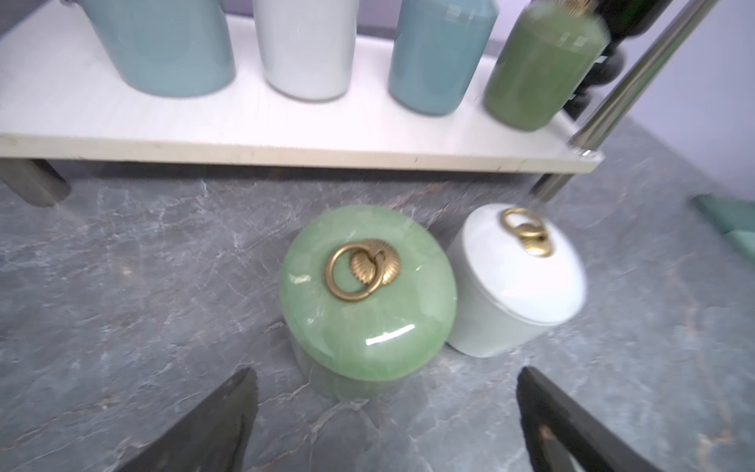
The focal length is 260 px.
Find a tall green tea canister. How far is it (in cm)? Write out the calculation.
Location: (368, 284)
Edge pixels: (285, 322), (453, 276)
Apparent span = sqrt((453 - 285)^2 + (322 - 276)^2) = 174 px
Real span: about 7.5 cm
Depth = focal length * real span / apparent span = 260 * 7.5 / 174 = 11.2 cm
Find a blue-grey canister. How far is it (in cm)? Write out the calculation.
Location: (444, 28)
Edge pixels: (394, 45), (479, 60)
Apparent span = sqrt((479 - 394)^2 + (60 - 45)^2) = 86 px
Real span: about 6.9 cm
Depth = focal length * real span / apparent span = 260 * 6.9 / 86 = 20.9 cm
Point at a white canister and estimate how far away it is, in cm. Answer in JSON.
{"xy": [515, 259], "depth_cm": 14.0}
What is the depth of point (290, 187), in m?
0.247
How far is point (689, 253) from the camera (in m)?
0.320
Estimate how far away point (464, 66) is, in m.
0.211
